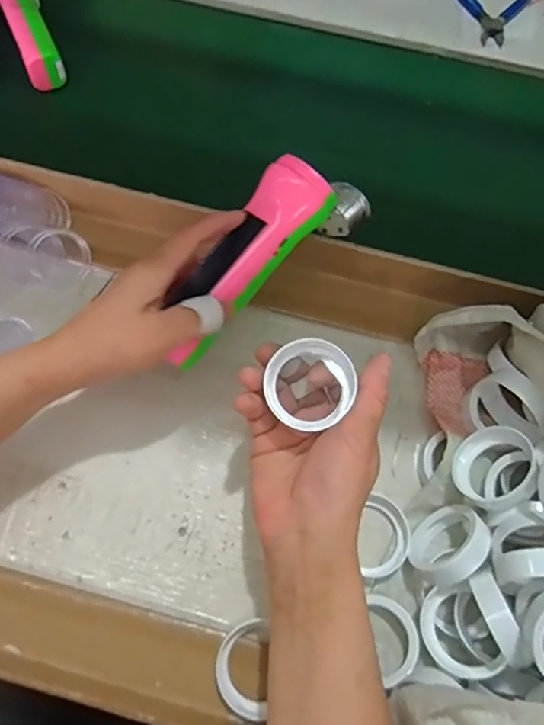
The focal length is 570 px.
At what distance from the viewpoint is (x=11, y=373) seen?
0.325 metres

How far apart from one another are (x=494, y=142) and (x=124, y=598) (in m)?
0.530

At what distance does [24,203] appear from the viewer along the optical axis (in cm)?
45.5

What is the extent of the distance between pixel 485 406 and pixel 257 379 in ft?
0.612

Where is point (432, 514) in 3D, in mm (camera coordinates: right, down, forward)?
(111, 105, 400)

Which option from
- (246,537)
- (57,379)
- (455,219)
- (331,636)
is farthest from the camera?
(455,219)

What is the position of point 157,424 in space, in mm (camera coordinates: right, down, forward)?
(-86, 46, 424)

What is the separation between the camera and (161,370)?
0.434 metres

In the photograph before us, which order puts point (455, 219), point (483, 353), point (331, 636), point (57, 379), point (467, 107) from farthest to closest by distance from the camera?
point (467, 107), point (455, 219), point (483, 353), point (57, 379), point (331, 636)

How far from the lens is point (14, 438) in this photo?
417 mm

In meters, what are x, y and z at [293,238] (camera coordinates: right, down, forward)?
(0.015, -0.084, 0.380)

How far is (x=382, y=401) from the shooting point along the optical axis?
32.6 cm

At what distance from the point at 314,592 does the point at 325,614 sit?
12 millimetres

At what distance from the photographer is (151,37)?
58.6cm

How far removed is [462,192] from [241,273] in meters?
0.280

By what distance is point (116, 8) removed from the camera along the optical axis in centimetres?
62.3

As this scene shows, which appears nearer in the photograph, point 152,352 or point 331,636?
point 331,636

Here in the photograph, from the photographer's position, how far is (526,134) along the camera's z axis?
575mm

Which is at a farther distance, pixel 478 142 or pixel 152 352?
pixel 478 142

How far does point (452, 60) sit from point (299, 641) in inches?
23.43

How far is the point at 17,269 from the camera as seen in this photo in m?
0.455

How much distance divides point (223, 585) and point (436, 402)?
19.8cm

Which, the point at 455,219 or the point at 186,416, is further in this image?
the point at 455,219
